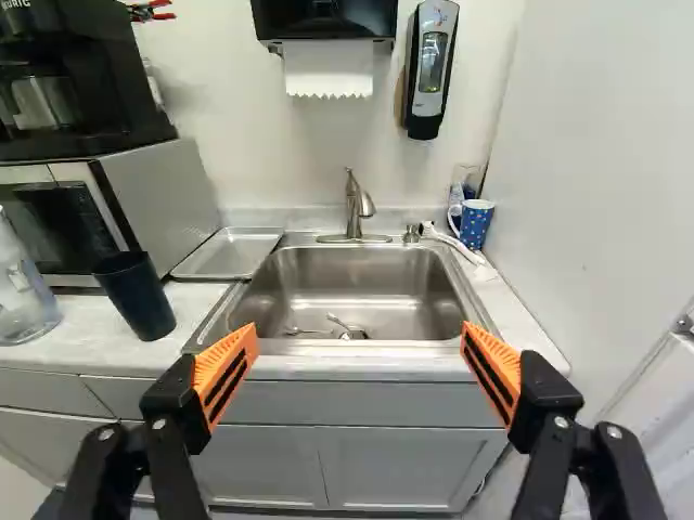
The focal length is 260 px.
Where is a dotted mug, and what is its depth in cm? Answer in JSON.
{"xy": [474, 223], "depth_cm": 71.5}
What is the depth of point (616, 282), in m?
0.352
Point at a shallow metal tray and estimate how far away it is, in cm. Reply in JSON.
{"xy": [228, 254], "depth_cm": 77.5}
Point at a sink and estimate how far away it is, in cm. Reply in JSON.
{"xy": [380, 283], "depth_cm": 83.6}
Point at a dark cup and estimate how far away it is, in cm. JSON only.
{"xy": [137, 296], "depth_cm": 43.6}
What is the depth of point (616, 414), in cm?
34.3
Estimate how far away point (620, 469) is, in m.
0.084
